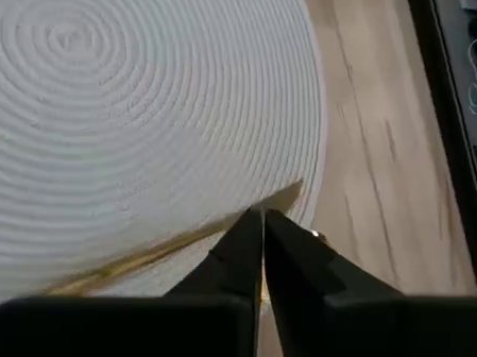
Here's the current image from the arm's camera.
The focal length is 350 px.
Q1. What planar move lines the claw up with the gold-coloured utensil at (140, 259), no forward motion? Give it in inches. No need to be exact.
A1. left by 2 in; down by 2 in

Q2. What planar move lines the claw up with the round white woven placemat at (74, 102), no forward motion? Give it in inches. No need to be exact.
A2. left by 3 in; up by 1 in

Q3. Estimate how much forward motion is left before the fingertips draw level with the round white woven placemat at (74, 102). Give it in inches. No need to be exact.
A3. 3 in

Q4. From the fingertips, how far forward (along the gripper axis) is the gold-coloured utensil at (140, 259)? Give it in inches. No need to be exact.
A4. 2 in

